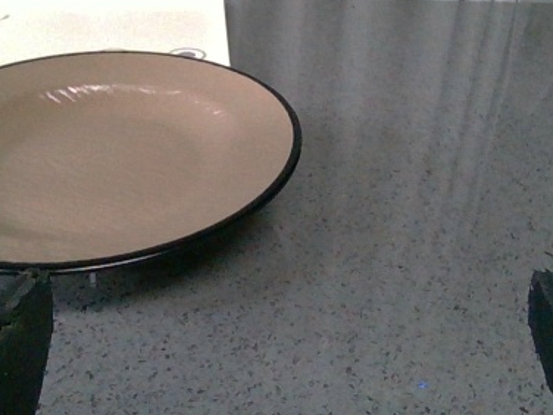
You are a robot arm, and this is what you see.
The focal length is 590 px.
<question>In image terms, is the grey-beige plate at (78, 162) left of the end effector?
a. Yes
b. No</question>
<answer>a.</answer>
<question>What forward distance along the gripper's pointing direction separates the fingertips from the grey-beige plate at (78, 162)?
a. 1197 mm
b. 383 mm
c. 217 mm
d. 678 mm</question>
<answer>c.</answer>
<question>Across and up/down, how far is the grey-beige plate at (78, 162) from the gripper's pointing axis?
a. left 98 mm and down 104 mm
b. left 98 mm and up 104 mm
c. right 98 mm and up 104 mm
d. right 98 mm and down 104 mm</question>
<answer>a.</answer>
